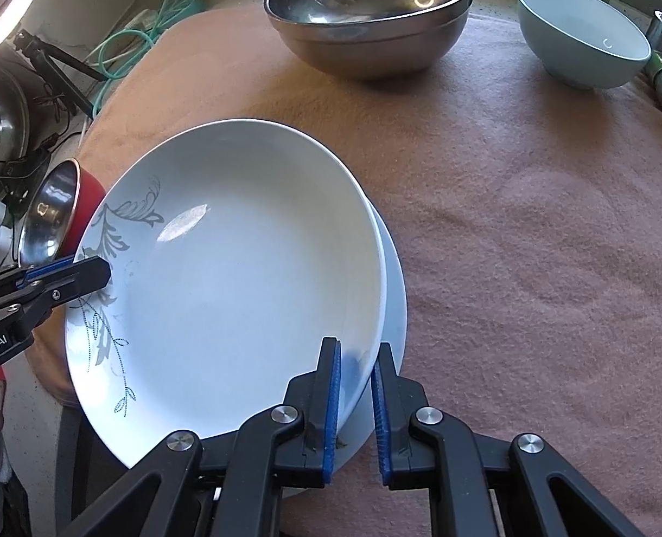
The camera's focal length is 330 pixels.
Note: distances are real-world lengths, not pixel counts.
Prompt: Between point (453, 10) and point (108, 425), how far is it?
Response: Straight-line distance, point (108, 425) to point (453, 10): 29.9 cm.

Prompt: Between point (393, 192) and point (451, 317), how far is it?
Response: Measured in 3D, the distance from point (451, 317) to point (393, 192) is 7.7 cm.

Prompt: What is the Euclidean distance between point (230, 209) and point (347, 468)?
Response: The vector from point (230, 209) to point (347, 468) has a length of 15.7 cm.

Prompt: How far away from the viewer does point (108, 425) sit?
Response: Point (108, 425) sits 13.7 cm from the camera.

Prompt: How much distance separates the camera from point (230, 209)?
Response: Along the camera's viewing axis, point (230, 209) is 18.7 cm out.

